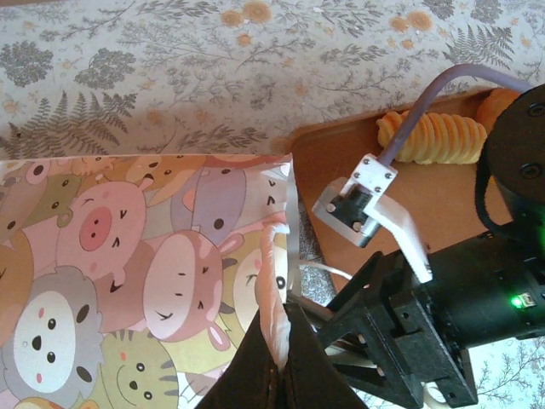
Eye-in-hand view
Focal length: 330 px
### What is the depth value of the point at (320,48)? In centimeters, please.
47.1 centimeters.

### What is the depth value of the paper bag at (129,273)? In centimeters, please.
16.5 centimeters.

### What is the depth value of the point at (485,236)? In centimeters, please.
18.6 centimeters.

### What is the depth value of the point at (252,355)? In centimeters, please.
6.4 centimeters.

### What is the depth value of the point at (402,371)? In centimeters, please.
17.8 centimeters.

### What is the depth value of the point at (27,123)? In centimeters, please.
37.0 centimeters.

